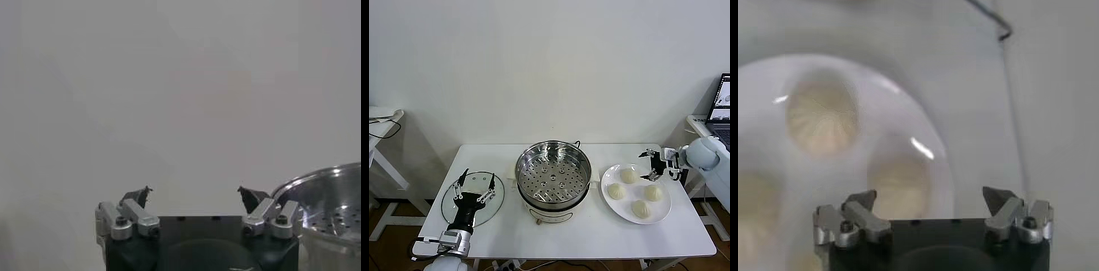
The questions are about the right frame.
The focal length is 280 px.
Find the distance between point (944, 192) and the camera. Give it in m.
Roughly 0.388 meters from the viewpoint.
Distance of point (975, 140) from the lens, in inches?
Depth: 17.6 inches.
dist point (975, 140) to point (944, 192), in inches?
About 4.2 inches.
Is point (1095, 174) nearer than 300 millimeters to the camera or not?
No
